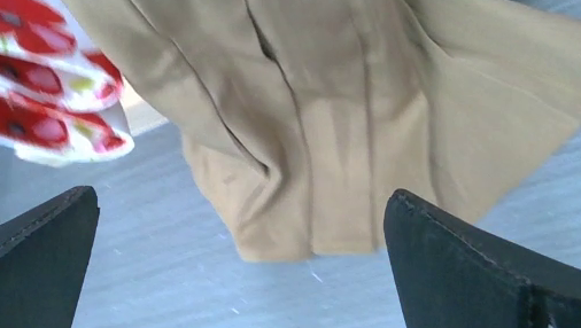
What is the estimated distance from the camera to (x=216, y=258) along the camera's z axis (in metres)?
0.430

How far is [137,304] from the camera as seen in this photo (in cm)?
45.9

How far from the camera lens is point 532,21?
30.6cm

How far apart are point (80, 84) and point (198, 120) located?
0.073m

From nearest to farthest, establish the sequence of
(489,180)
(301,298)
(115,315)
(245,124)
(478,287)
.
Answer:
1. (478,287)
2. (245,124)
3. (489,180)
4. (301,298)
5. (115,315)

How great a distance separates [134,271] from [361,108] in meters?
0.271

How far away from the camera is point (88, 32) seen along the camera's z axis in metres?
0.210

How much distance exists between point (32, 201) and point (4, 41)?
41.6 centimetres

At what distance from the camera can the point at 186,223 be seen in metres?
0.452

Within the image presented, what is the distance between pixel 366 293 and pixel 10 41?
28.2 cm

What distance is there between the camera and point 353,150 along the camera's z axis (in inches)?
15.14

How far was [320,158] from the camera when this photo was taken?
15.36 inches

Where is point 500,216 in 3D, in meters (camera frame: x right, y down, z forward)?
(0.136, 0.034, 0.340)

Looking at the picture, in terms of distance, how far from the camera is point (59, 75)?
223mm

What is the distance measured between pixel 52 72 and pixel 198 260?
0.255 metres

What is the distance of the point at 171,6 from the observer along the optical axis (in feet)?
0.667

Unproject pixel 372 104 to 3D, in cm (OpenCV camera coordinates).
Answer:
(5.6, -4.1, 34.6)

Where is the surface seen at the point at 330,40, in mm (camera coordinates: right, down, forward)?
(20, -64, 257)

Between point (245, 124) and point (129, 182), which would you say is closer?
point (245, 124)

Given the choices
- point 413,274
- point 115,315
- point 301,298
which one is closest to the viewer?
point 413,274

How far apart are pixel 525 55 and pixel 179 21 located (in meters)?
0.223

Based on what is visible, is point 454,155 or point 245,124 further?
point 454,155

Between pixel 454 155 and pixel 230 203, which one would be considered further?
pixel 230 203
